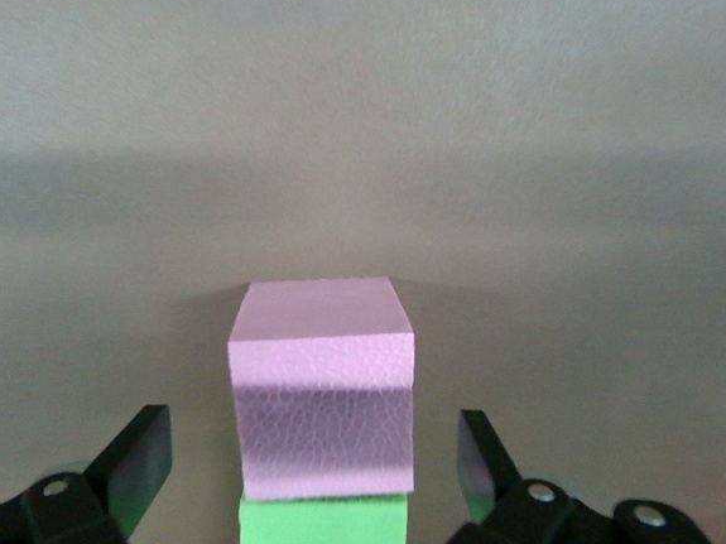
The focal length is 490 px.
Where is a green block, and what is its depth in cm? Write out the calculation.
Pixel: (323, 524)
Opposite edges: (239, 520), (407, 520)
Size in the image = 407 - 239 = 168 px
Actual size ≈ 5.5 cm
Distance = focal length × actual size / size in the image = 490 × 5.5 / 168 = 16.0 cm
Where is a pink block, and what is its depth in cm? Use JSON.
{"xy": [323, 386], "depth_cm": 14.5}
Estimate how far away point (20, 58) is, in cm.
18.1
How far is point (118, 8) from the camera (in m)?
0.178
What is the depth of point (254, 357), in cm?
14.3
